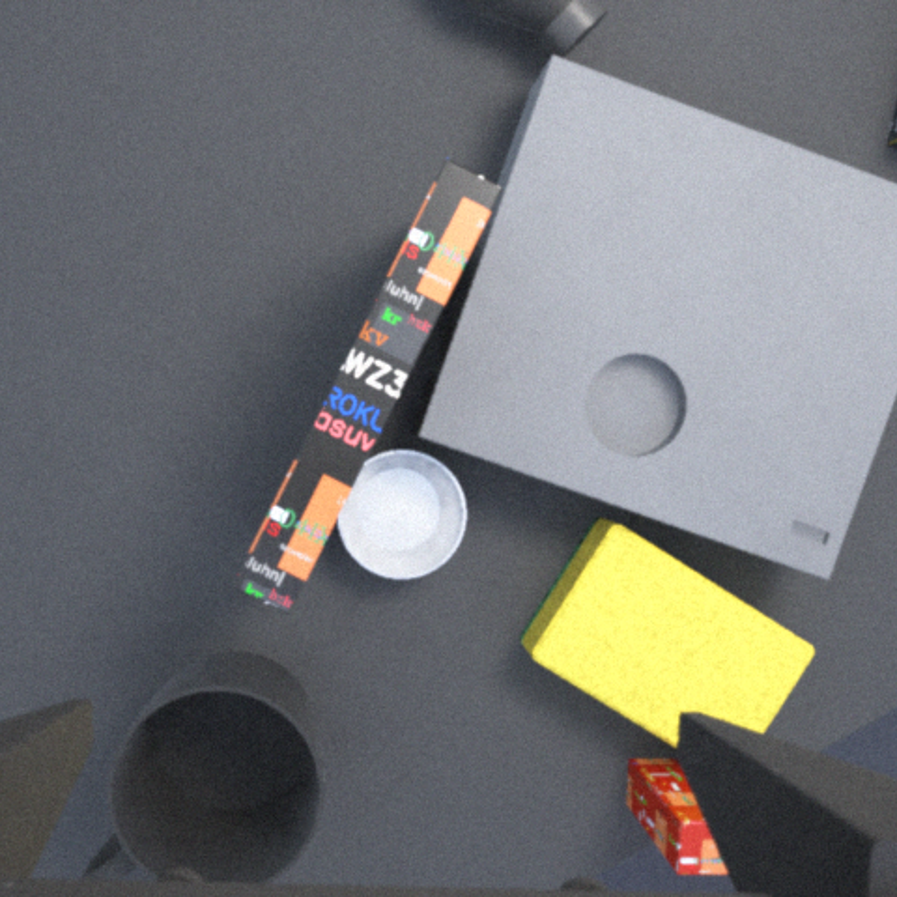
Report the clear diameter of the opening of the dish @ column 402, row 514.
~5.8 cm
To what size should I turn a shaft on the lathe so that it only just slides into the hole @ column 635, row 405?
~4.6 cm
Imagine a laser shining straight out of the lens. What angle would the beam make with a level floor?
~83 deg
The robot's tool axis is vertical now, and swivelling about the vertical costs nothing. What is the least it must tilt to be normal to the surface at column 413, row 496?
~0 deg
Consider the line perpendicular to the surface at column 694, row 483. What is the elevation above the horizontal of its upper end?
~90 deg
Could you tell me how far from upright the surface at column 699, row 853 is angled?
~90 deg
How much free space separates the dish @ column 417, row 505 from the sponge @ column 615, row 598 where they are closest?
~5.5 cm
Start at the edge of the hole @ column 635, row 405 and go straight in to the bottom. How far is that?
~1.1 cm
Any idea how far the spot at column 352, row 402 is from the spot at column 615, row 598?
~18.0 cm
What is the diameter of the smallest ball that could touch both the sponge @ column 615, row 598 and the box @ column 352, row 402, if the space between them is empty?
~11.4 cm
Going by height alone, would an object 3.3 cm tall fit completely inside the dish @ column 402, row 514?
nope
